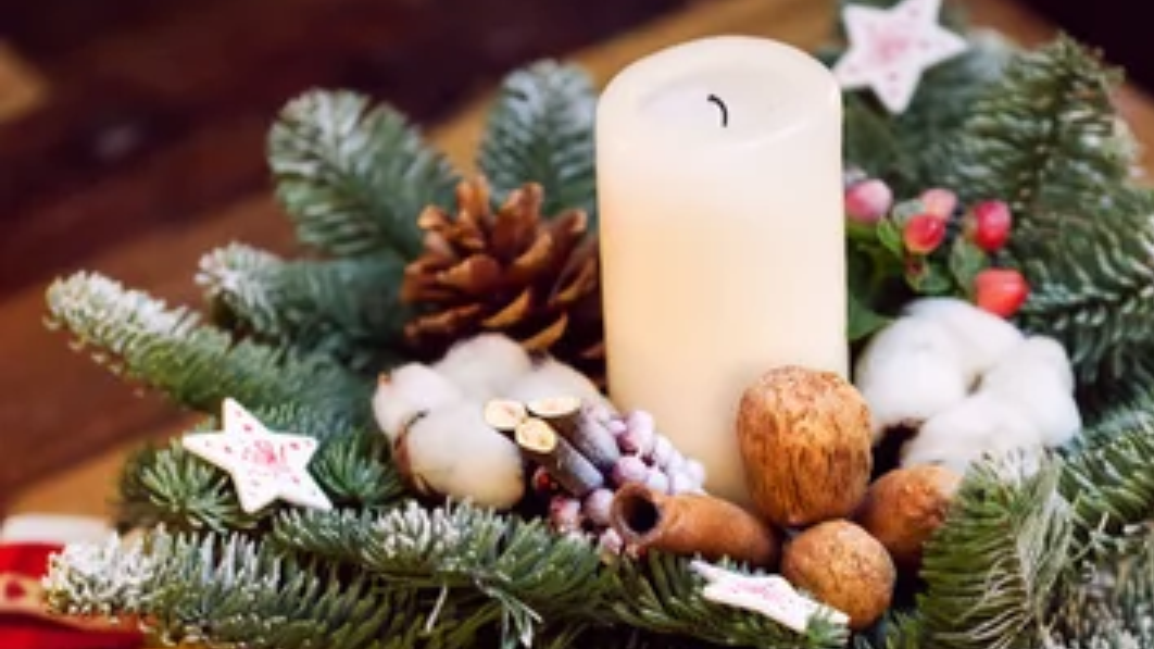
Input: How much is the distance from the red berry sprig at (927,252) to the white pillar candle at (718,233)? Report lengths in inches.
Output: Straight line: 3.9 inches.
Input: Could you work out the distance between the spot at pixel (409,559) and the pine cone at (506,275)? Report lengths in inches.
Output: About 4.7 inches apart.
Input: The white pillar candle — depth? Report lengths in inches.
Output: Approximately 42.7 inches.
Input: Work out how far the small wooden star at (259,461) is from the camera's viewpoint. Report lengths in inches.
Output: Roughly 43.2 inches from the viewpoint.
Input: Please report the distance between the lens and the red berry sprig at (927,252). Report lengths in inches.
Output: That's 45.9 inches.
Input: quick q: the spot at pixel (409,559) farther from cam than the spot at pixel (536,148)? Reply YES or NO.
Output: NO
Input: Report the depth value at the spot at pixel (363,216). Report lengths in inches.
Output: Looks like 48.4 inches.
